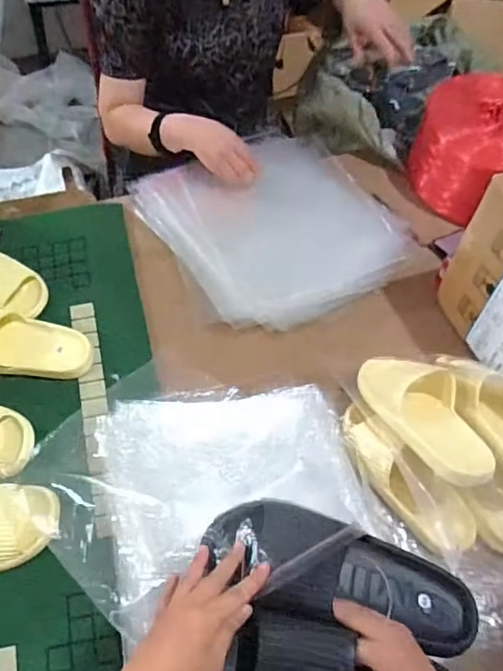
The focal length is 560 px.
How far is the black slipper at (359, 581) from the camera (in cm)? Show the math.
Edge pixels: (203, 535), (478, 614)
Physical size parallel to the image plane ≈ 27.2 cm
Size in the image = √((478 - 203)² + (614 - 535)²) = 286 px
Distance from the camera = focal length × physical size / size in the image = 560 × 27.2 / 286 = 53.3 cm
